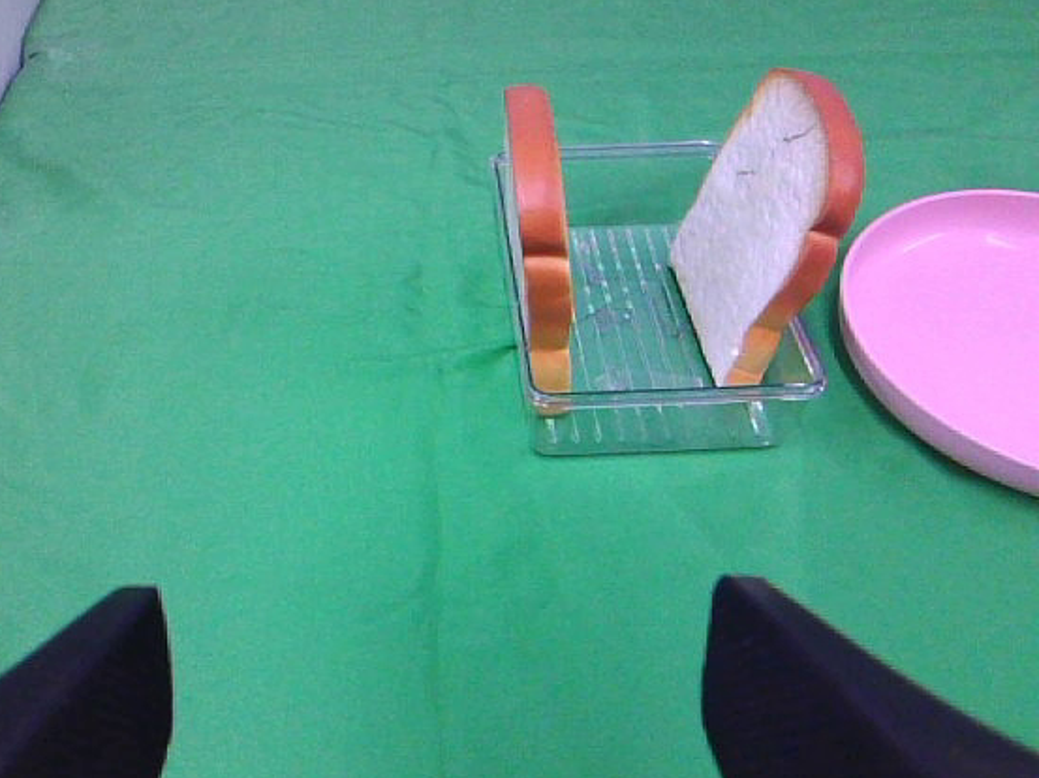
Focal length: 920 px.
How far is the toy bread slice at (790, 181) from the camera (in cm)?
43.0
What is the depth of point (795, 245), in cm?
40.0
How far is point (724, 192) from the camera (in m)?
0.469
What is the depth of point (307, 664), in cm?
37.9
